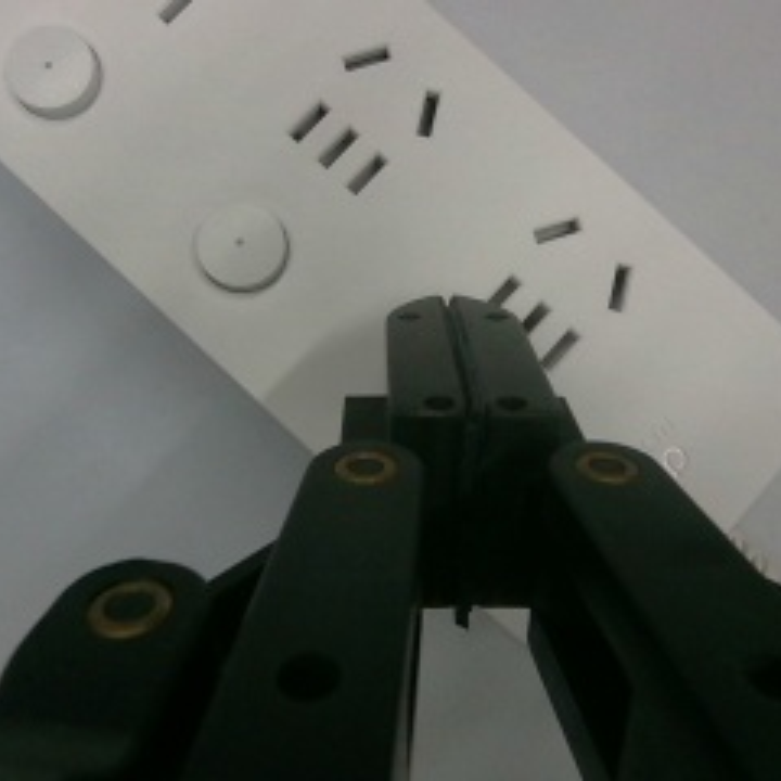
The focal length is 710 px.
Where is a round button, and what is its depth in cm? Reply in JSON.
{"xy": [53, 63], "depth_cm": 11.2}
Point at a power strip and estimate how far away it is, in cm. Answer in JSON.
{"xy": [307, 170], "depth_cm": 11.5}
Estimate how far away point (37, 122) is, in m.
0.113
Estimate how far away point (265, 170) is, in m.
0.114
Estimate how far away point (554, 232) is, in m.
0.117
